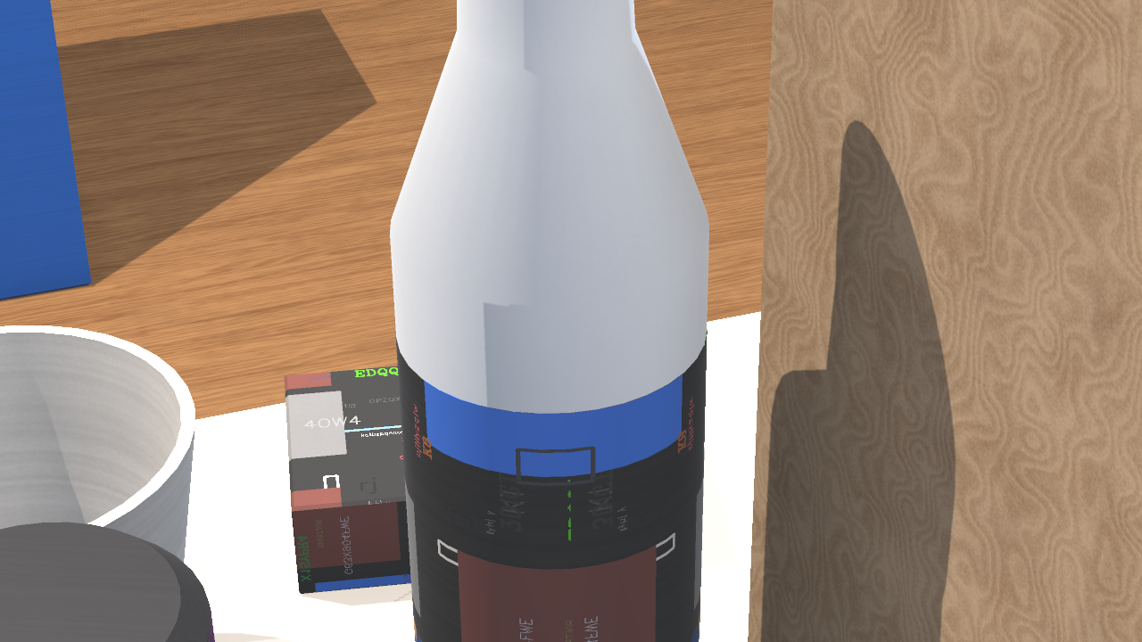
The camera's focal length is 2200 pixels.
Taking the spot at pixel (293,511) as the reference, the spot at pixel (348,353) is farther away by 1251 millimetres.
The spot at pixel (578,102) is at a depth of 382 millimetres.
Judging by eye, the spot at pixel (743,573) is 544 millimetres from the camera.
The depth of the spot at pixel (248,417) is 606 millimetres.
Looking through the camera, the spot at pixel (110,54) is about 2271 millimetres away.
The actual distance between the spot at pixel (743,573) and the spot at pixel (578,102) is close to 196 millimetres.
Between the spot at pixel (673,489) and the spot at pixel (248,417), the distance is 213 millimetres.
